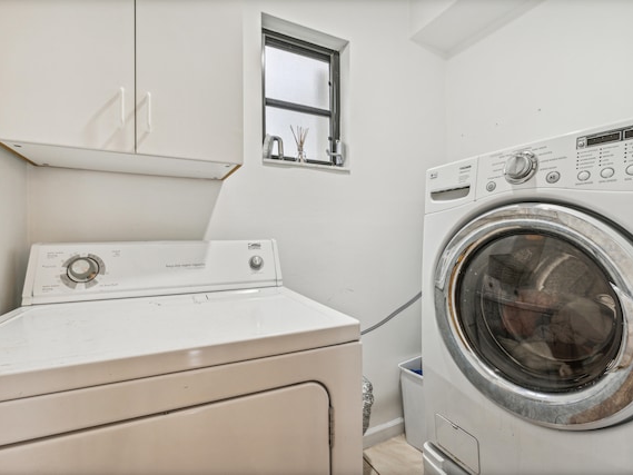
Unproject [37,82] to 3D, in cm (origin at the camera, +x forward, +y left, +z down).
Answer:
(79, 71, -39)

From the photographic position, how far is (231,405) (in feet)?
1.85

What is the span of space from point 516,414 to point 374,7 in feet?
6.44

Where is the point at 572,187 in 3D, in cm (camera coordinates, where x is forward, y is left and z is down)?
(77, -64, -13)

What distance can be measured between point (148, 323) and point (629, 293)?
42.1 inches

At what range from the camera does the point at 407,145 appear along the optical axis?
180cm

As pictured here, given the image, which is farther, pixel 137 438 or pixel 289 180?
pixel 289 180

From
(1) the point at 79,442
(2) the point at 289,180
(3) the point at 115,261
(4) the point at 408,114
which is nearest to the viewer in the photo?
(1) the point at 79,442

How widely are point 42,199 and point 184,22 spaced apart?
29.7 inches

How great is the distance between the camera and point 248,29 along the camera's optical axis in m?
1.36

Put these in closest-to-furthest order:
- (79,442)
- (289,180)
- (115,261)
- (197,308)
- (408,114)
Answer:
(79,442) < (197,308) < (115,261) < (289,180) < (408,114)

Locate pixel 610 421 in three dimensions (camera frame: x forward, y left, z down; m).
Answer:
(0.69, -0.66, 0.41)

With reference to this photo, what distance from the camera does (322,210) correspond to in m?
1.54

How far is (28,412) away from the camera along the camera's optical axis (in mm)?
453

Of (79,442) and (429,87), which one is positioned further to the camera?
(429,87)

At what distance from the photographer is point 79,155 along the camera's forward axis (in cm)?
92

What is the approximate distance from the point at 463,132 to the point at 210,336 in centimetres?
187

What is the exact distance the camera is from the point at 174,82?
0.93 m

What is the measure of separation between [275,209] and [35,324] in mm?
909

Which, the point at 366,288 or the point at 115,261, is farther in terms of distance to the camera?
the point at 366,288

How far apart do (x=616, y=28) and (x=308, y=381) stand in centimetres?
184

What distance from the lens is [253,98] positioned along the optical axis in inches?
54.5

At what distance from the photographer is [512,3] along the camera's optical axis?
1.56m
